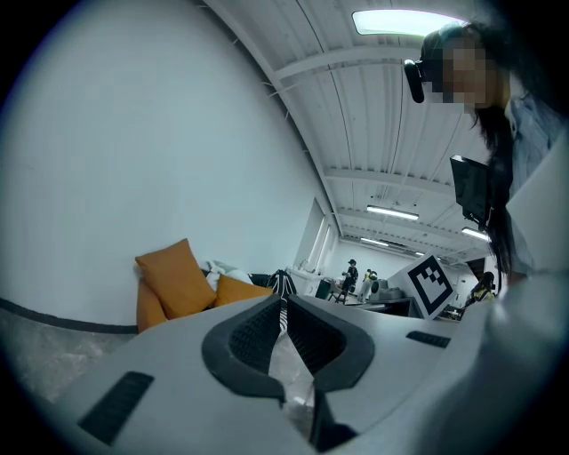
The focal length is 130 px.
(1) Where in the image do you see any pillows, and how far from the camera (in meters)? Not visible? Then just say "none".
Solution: 178,276, 0.72 meters
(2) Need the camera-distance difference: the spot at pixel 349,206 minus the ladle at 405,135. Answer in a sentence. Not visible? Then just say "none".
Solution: none
